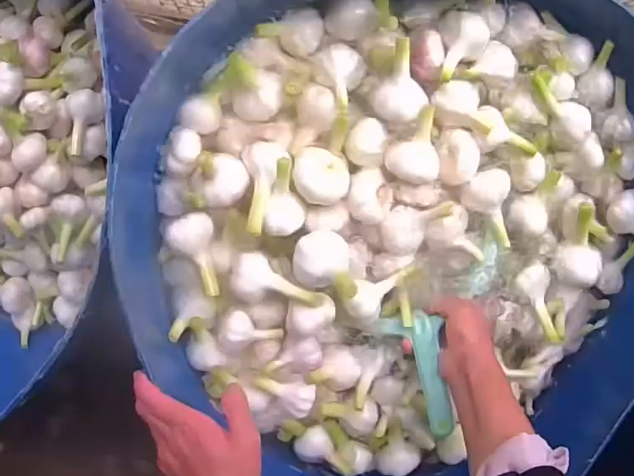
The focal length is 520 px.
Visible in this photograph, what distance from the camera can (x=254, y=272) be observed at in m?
0.503

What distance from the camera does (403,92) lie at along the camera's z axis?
465mm

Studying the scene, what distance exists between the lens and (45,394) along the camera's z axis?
34.83 inches

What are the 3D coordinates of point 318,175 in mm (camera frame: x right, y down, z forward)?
(2, -56, 468)

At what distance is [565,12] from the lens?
0.451 metres

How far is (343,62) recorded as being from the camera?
1.532ft

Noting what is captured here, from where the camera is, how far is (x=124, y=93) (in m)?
0.405

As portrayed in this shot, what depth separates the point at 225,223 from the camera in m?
0.491

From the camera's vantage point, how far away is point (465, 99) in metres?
0.484

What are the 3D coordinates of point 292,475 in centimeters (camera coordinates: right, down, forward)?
(-2.5, 27.3, 55.2)

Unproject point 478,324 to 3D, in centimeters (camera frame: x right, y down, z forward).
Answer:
(15.8, 8.4, 48.3)

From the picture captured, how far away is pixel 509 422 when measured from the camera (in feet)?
1.337
